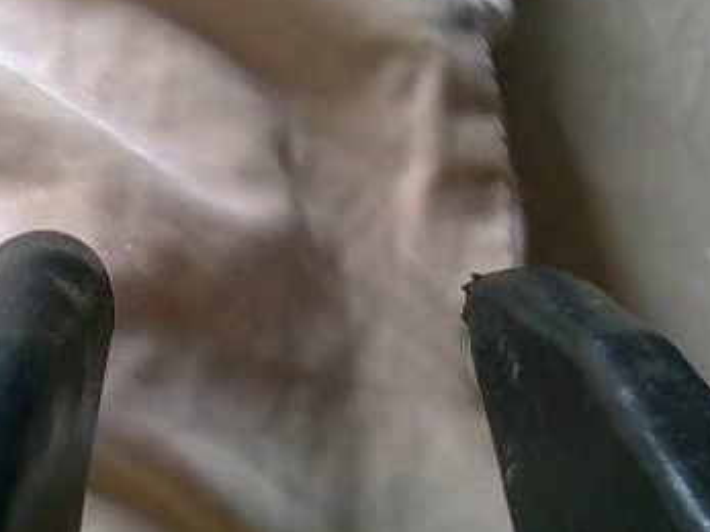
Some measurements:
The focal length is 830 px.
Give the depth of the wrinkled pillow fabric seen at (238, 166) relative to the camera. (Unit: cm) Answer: Roughly 14.6 centimeters.
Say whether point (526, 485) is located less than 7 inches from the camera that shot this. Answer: Yes.
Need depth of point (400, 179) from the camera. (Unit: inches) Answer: Roughly 6.3 inches.
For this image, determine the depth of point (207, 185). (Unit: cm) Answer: Roughly 14.1 centimeters.
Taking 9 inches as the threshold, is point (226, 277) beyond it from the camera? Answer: No.
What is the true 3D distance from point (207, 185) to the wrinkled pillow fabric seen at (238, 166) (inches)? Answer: Roughly 0.3 inches.
